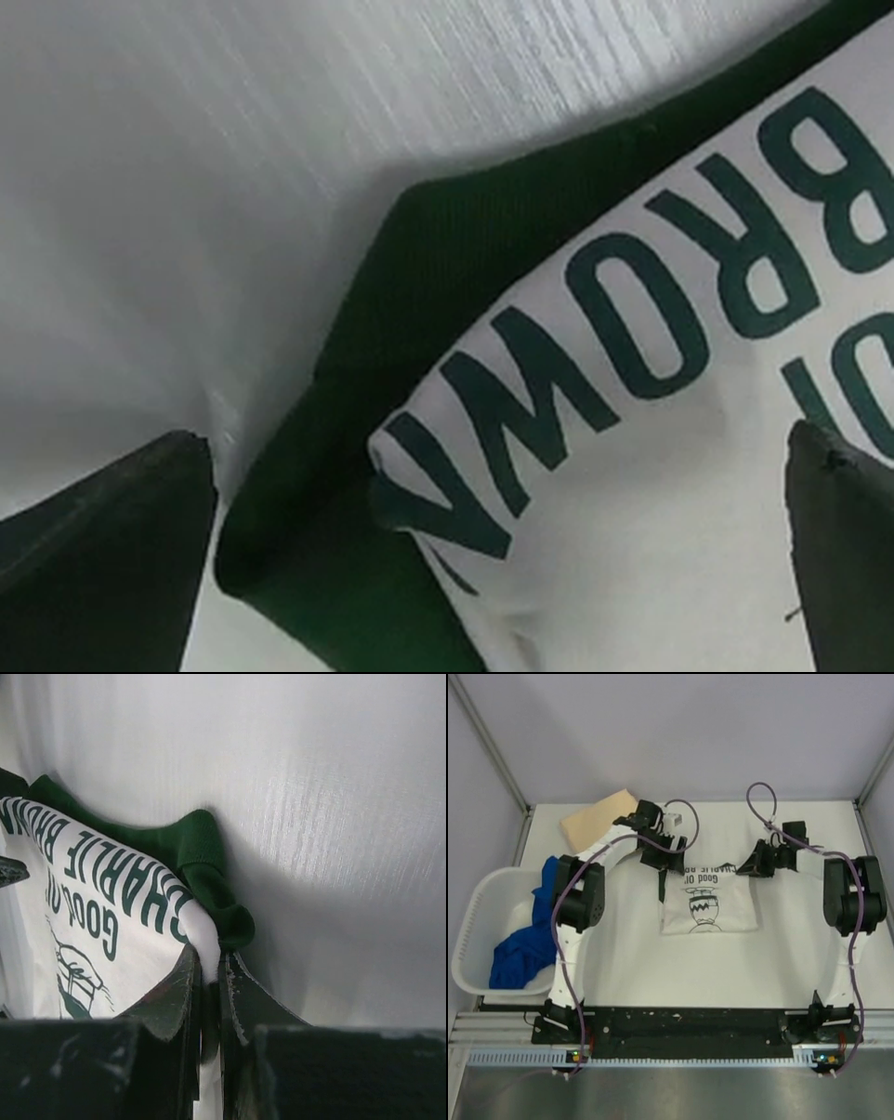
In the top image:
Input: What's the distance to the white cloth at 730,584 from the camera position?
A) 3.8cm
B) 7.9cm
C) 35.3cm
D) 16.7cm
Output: D
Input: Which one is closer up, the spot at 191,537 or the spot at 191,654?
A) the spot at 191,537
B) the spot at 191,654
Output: A
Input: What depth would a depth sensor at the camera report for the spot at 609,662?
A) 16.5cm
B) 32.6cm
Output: A
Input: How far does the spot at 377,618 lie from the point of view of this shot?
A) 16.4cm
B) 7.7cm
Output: A
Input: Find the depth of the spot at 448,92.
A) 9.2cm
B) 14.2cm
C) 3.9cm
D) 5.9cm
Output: B
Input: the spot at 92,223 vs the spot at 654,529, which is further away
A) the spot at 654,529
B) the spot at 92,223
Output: A
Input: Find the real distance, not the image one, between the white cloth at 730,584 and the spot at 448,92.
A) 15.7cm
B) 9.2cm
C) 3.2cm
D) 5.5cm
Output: B
